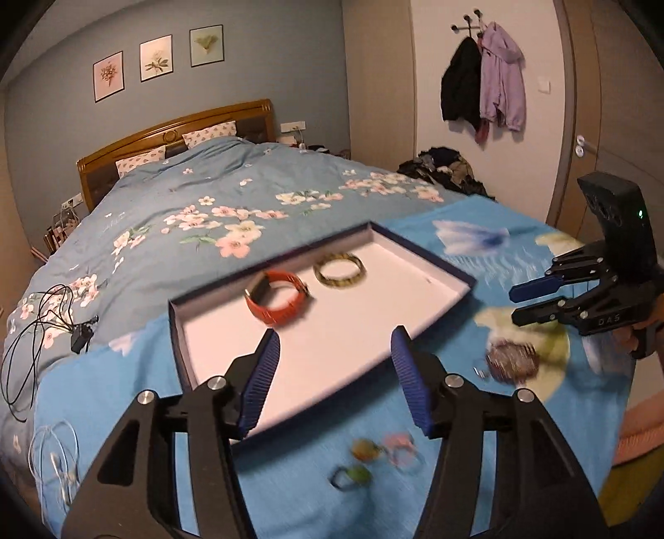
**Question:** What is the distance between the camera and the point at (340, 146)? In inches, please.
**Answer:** The point at (340, 146) sits about 99.8 inches away.

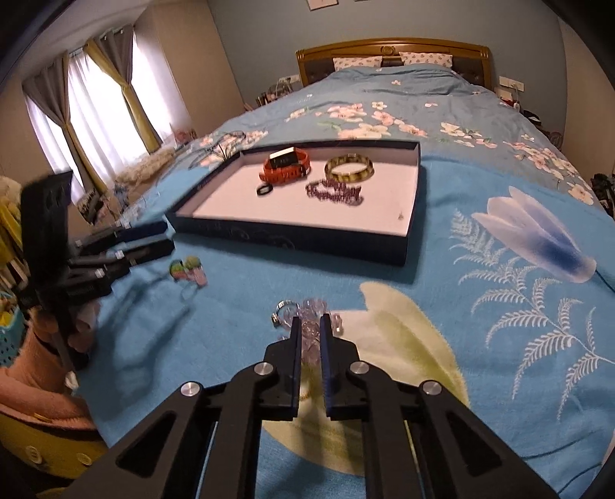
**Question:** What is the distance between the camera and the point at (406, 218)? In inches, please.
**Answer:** The point at (406, 218) sits about 8.0 inches away.

